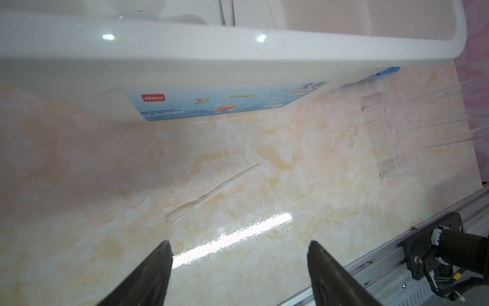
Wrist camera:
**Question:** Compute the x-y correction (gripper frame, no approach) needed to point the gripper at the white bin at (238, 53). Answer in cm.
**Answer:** 0.1cm right, 9.0cm up

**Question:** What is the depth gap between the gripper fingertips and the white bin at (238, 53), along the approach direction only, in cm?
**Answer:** 1.8cm

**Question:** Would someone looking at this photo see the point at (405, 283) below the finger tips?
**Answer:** yes

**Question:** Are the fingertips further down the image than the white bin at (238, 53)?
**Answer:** yes

